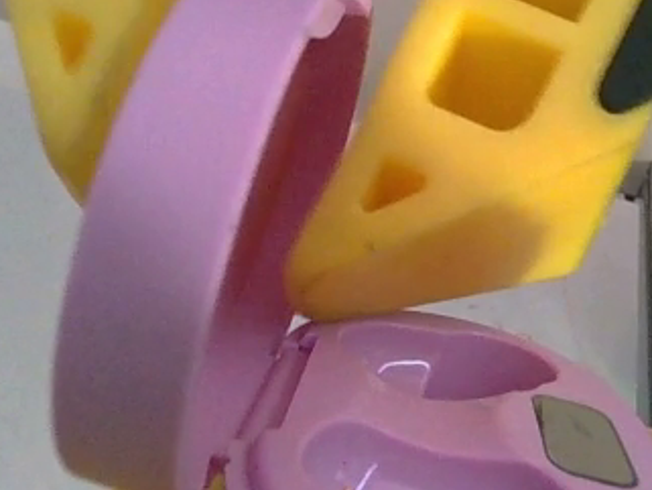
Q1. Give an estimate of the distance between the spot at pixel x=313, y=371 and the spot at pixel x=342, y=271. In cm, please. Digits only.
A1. 0.9

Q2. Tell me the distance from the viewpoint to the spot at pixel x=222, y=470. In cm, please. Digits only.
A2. 6.7

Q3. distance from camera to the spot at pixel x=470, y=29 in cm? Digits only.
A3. 7.4

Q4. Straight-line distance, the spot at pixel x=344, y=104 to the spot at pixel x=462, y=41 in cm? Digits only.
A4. 2.0

